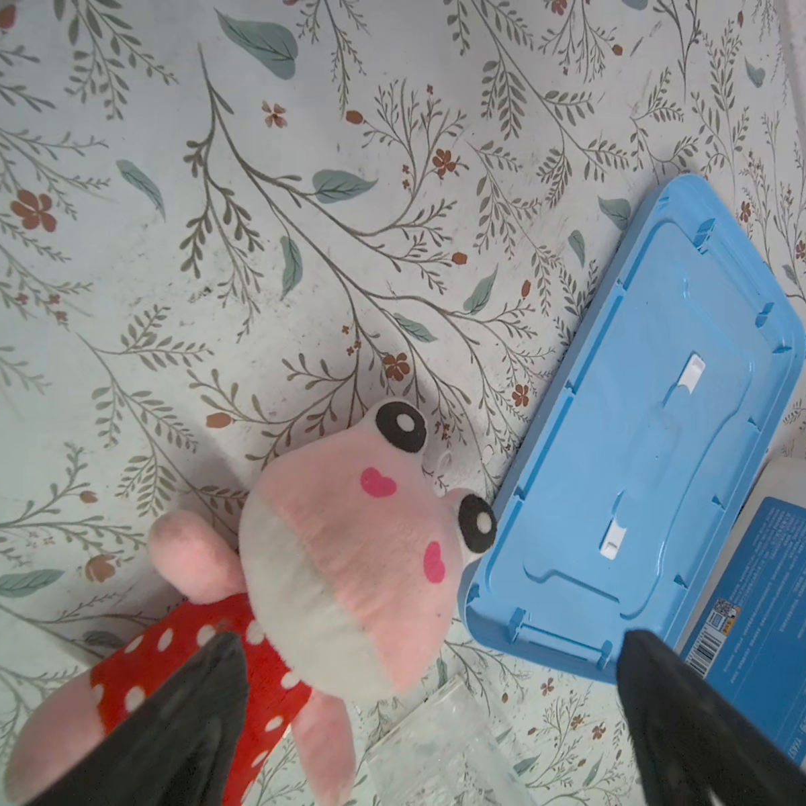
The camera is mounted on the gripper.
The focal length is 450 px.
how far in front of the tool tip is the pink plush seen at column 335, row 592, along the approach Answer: 6.2 cm.
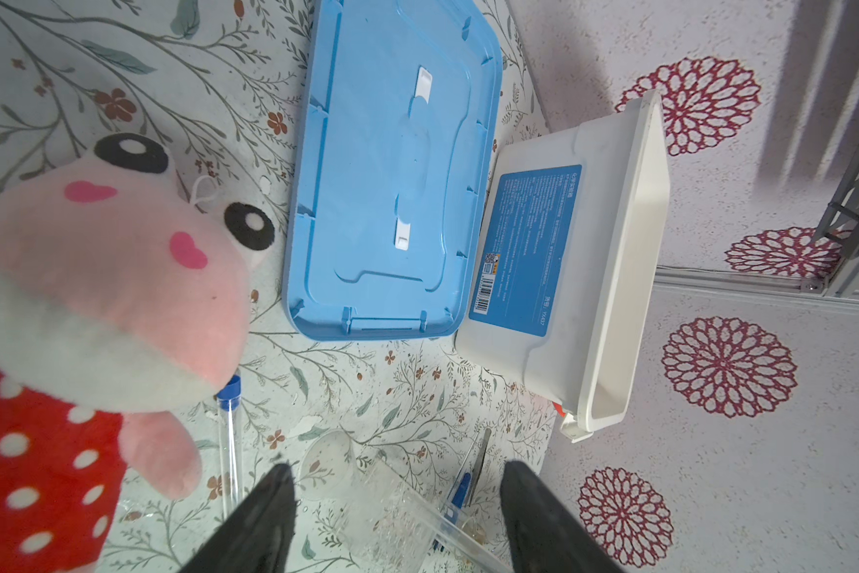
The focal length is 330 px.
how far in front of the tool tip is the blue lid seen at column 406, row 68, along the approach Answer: 30.0 cm.
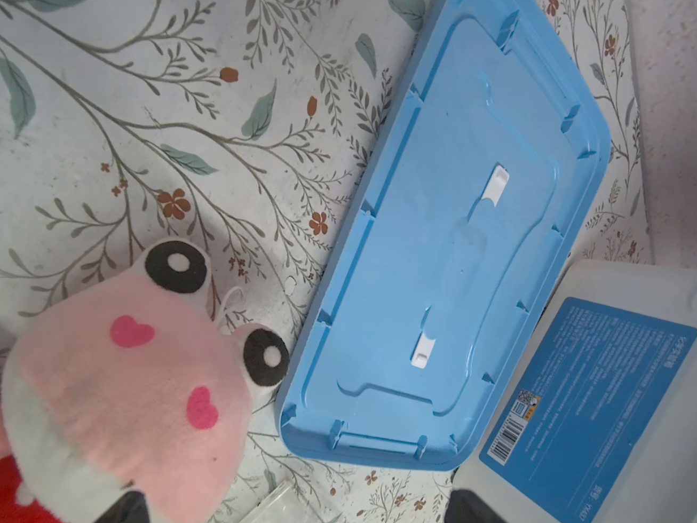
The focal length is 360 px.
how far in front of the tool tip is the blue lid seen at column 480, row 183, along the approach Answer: 23.1 cm.
